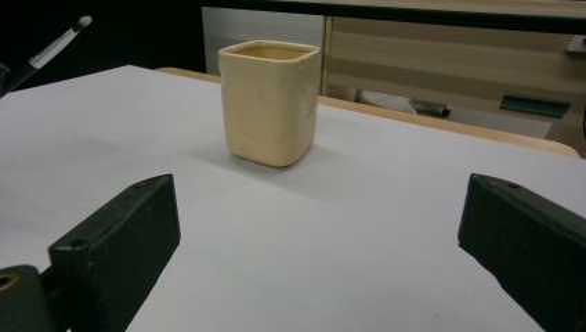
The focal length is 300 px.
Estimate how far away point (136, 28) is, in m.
1.410
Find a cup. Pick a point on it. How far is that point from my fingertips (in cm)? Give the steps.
Where the fingertips would meet: at (316, 183), depth ≈ 11.2 cm
Cup: at (270, 68), depth ≈ 25.1 cm
Ahead = object depth - fingertip depth = 25.1 - 11.2 = 13.9 cm
Right of the fingertips ≈ -2.7 cm
Down from the fingertips ≈ -8.8 cm
Distance = √(ahead² + right² + down²) = √(13.9² + (-2.7)² + (-8.8)²) = 16.7 cm
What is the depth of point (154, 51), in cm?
151.4
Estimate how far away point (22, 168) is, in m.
0.301
